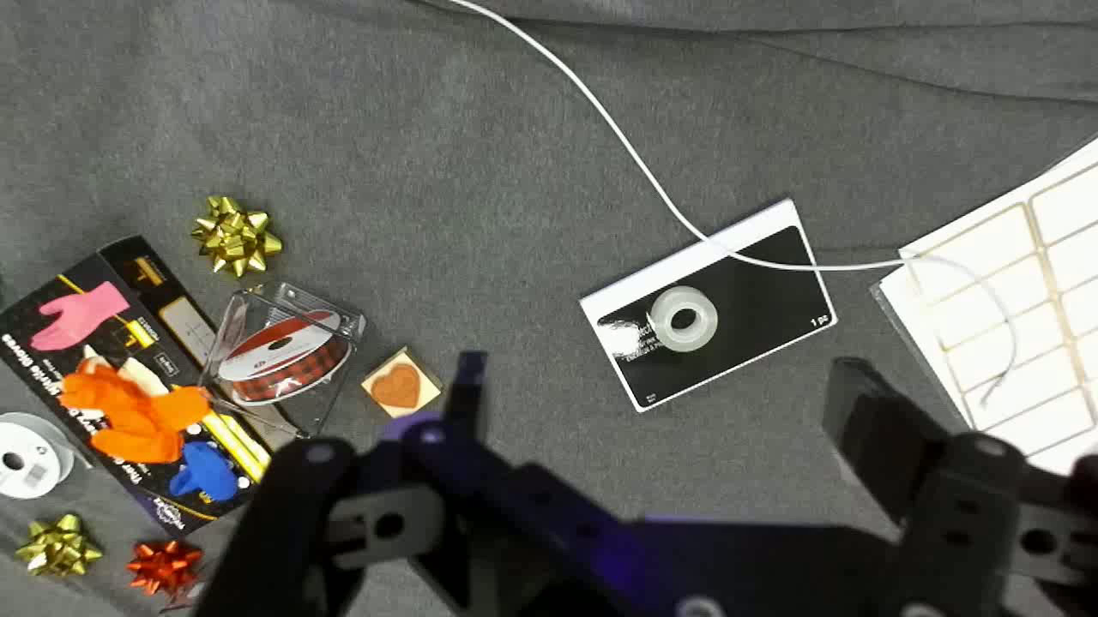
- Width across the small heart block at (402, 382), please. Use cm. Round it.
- Around 5 centimetres across.
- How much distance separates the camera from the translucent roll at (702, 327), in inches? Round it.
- The translucent roll at (702, 327) sits about 21 inches away.
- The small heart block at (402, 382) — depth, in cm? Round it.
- I'd estimate 55 centimetres.
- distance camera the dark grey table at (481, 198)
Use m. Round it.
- Approximately 0.53 metres.
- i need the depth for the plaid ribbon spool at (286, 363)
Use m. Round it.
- I'd say 0.47 metres.
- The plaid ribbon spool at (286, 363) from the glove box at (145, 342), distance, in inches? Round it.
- Just about 5 inches.
